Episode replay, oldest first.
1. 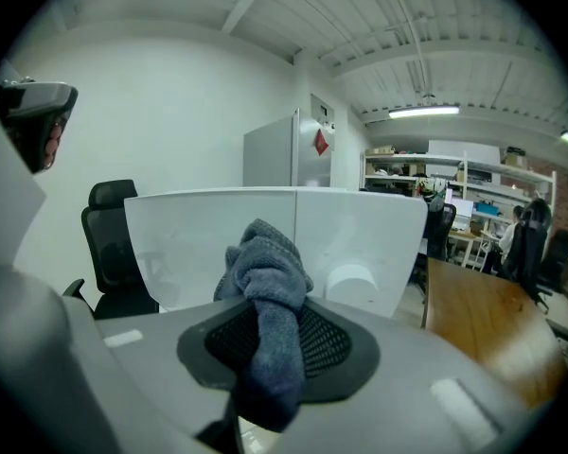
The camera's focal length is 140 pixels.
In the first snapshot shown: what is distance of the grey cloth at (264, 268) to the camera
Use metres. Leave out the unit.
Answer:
0.093
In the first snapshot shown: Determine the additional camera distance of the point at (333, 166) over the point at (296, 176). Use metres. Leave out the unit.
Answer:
0.909
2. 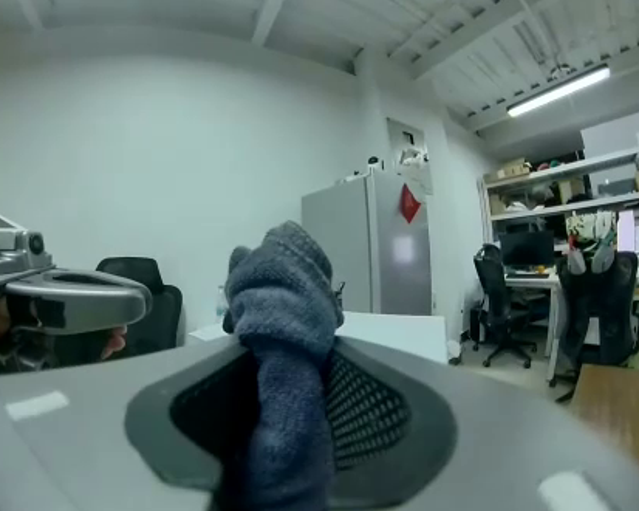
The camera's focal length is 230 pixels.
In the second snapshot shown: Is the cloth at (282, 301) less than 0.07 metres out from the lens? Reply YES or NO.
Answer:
NO.
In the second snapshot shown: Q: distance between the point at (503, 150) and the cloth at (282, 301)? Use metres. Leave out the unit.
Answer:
4.204
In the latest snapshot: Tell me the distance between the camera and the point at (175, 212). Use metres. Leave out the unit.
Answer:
1.114
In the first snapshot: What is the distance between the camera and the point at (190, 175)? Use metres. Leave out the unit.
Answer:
0.935
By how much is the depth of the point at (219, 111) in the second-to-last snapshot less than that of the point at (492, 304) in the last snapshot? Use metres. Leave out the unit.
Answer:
1.004
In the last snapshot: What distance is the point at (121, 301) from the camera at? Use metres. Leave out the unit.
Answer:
0.135
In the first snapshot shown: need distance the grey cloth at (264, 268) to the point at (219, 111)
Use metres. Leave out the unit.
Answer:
1.397
